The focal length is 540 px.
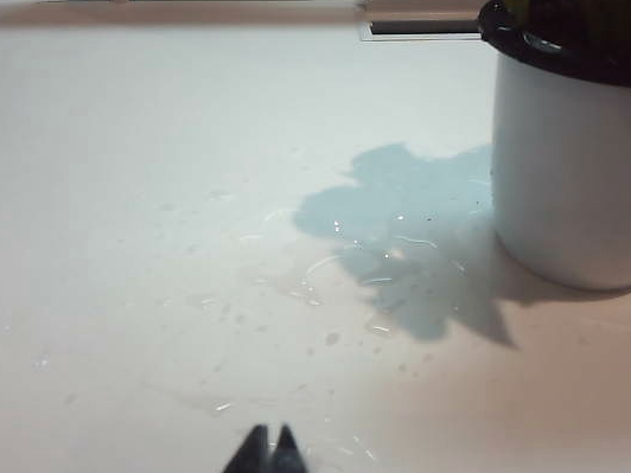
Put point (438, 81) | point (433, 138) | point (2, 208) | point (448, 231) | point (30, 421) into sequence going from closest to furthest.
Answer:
point (30, 421), point (448, 231), point (2, 208), point (433, 138), point (438, 81)

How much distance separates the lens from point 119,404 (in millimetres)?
239

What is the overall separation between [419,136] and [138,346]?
0.876ft

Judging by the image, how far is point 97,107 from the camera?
0.468 m

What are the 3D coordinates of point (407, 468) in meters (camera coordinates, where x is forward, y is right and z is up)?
(0.214, 0.036, -0.092)

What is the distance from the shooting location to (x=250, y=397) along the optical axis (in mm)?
240

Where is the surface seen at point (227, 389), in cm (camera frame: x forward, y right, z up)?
(24.4, -4.0, -6.9)

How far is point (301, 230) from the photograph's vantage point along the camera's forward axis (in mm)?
332

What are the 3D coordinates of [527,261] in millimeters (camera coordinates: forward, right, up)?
(295, 117, -14)

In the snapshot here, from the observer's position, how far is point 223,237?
32.8 centimetres

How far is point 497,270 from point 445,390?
0.294ft

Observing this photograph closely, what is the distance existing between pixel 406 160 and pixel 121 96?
26.5 cm

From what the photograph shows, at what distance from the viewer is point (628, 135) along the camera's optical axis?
211mm

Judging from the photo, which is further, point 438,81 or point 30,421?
point 438,81

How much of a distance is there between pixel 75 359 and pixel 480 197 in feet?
0.850

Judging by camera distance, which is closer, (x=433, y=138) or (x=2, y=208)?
(x=2, y=208)

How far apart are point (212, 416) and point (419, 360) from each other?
3.83 inches

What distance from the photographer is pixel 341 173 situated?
0.382 m

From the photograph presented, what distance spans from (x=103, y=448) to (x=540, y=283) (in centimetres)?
22.9

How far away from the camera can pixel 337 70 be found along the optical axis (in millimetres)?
530

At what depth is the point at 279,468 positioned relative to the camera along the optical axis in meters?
0.085

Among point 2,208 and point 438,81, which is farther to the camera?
point 438,81

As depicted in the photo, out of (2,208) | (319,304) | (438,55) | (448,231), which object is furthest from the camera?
(438,55)
